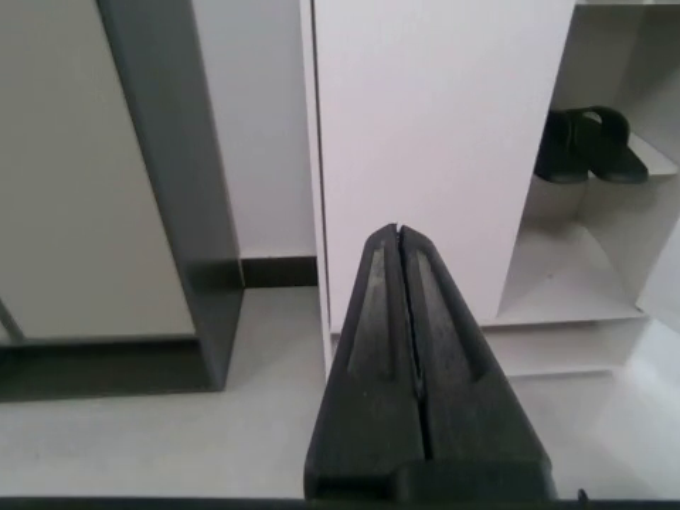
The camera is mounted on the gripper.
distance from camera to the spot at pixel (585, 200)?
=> around 85.3 centimeters
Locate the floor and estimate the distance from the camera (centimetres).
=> (122, 439), 70.8 centimeters
